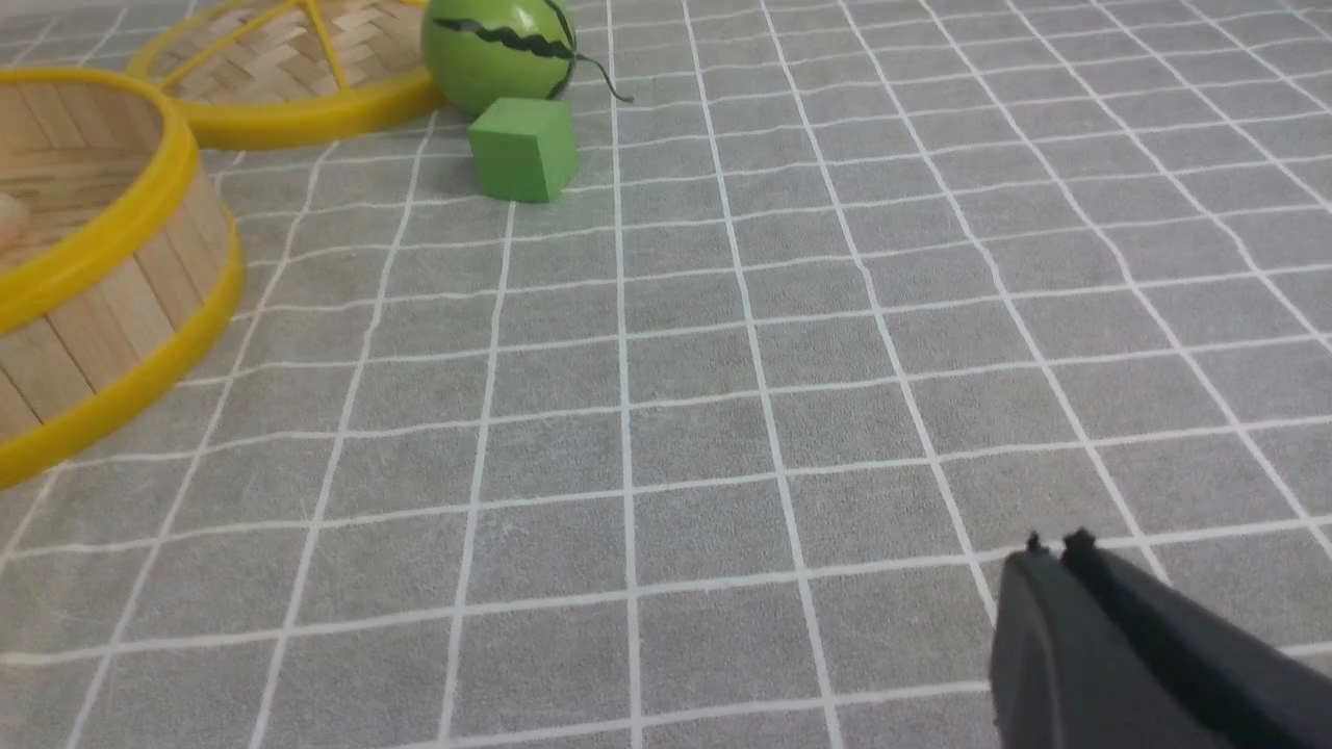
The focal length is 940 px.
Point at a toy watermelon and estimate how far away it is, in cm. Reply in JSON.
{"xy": [496, 43], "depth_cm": 45.7}
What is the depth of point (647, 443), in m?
0.32
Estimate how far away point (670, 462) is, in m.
0.31
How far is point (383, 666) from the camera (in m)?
0.26
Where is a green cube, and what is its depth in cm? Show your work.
Position in the image: (520, 133)
Endpoints: (471, 150), (577, 150)
Apparent size = 577 - 471 = 106 px
Real size ≈ 4.9 cm
Distance from the camera = focal length × real size / apparent size = 940 × 4.9 / 106 = 43.5 cm
